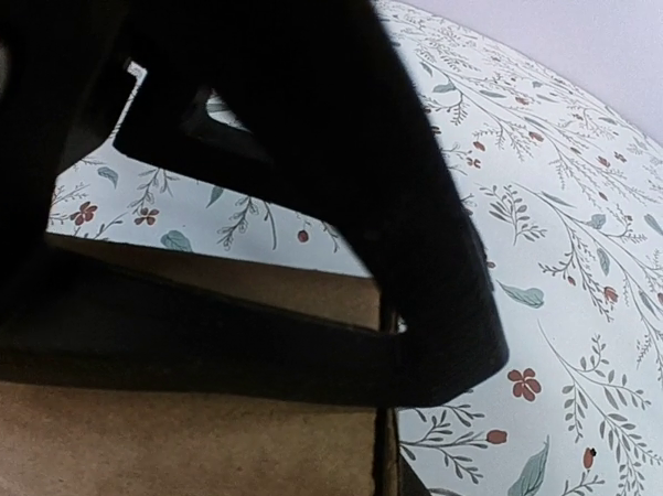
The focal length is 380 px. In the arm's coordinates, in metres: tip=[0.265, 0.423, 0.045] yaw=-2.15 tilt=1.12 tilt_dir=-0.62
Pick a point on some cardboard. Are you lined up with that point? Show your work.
Cardboard: pixel (51, 457)
Spot straight below the gripper: (316, 455)
Offset right in the image ≈ -0.053 m
Offset up in the image ≈ -0.013 m
Image right, in the arm's axes = (cos(yaw), sin(yaw)) = (cos(-2.15), sin(-2.15)) = (-0.547, -0.837)
Image up, in the arm's axes = (-sin(yaw), cos(yaw)) = (0.837, -0.547)
Move = offset right × image right + offset up × image up = -0.053 × (-0.547, -0.837) + (-0.013) × (0.837, -0.547) = (0.018, 0.051) m
New position = tip + move = (0.265, 0.423) + (0.018, 0.051) = (0.283, 0.474) m
Distance to move = √(0.018² + 0.051²) = 0.054 m
Lined up (within 0.02 m)? 0.054 ≥ 0.02, so no
